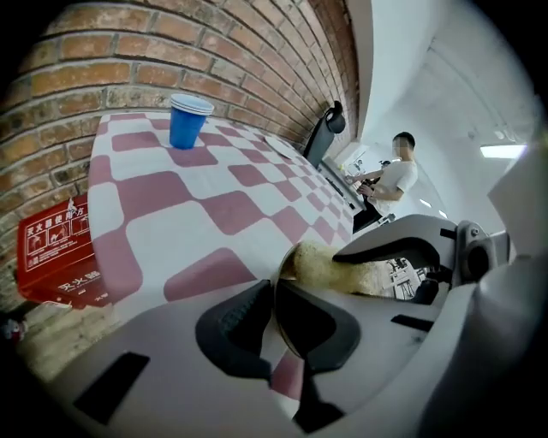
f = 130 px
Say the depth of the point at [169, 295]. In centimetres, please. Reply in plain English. Estimated at 8.6 centimeters.
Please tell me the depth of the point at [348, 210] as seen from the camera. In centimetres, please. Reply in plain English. The point at [348, 210] sits about 60.1 centimeters away.
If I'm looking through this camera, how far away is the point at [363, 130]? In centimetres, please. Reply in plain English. Roughly 155.0 centimeters from the viewpoint.
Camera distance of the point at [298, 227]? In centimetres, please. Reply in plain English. I'd estimate 25.8 centimeters.
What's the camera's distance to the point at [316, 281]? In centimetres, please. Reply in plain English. Roughly 11.4 centimeters from the viewpoint.
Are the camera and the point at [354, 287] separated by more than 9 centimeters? yes
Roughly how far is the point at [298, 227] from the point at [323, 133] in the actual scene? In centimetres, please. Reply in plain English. Approximately 83.0 centimeters.
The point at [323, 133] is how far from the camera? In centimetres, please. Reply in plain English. Roughly 76.3 centimeters.
